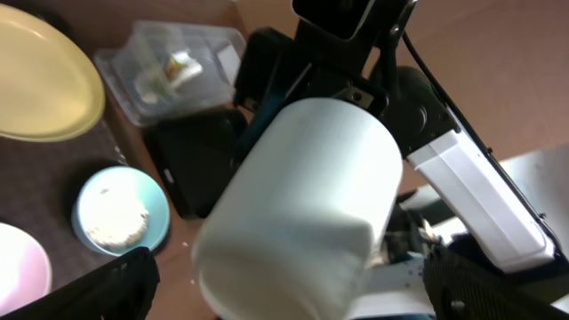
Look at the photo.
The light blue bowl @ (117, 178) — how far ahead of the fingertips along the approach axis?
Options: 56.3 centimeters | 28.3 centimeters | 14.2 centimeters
28.3 centimeters
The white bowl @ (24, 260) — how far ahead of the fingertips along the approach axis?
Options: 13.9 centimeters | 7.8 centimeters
13.9 centimeters
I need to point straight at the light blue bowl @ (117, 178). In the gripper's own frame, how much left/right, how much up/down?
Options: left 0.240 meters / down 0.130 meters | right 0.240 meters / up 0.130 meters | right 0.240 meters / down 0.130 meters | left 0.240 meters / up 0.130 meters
left 0.240 meters / down 0.130 meters
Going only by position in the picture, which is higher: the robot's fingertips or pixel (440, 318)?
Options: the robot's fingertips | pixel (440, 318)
the robot's fingertips
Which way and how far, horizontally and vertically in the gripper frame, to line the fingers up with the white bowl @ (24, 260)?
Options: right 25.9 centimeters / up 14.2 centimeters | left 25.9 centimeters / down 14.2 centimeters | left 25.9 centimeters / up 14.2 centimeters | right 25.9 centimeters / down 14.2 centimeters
left 25.9 centimeters / down 14.2 centimeters
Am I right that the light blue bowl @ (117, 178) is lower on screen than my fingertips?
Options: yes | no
no
